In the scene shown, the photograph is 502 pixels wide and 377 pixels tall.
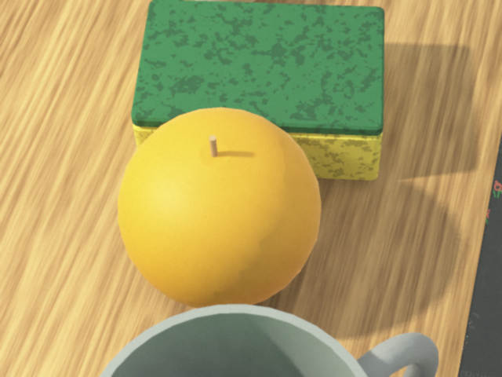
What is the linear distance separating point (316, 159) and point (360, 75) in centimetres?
3.9

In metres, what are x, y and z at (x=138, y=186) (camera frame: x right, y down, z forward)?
(-0.041, -0.001, 0.417)

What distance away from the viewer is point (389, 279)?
46.3 centimetres

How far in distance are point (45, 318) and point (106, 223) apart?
4.9cm

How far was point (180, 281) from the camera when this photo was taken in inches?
16.36

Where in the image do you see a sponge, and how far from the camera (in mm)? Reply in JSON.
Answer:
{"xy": [271, 74], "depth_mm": 474}

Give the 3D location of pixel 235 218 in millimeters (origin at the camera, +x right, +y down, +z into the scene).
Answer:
(-5, 11, 404)

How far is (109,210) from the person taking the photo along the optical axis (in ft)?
1.594

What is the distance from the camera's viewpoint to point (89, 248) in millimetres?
475

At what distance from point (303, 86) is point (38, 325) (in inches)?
5.69

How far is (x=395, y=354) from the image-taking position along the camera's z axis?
352 mm

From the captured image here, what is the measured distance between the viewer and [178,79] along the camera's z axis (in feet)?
1.556

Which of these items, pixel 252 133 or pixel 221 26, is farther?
pixel 221 26

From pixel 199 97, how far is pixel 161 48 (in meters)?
0.032

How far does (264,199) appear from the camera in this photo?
0.407 metres

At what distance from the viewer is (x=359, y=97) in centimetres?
46.6

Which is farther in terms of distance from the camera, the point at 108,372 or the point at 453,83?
the point at 453,83

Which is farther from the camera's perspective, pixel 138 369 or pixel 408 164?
pixel 408 164
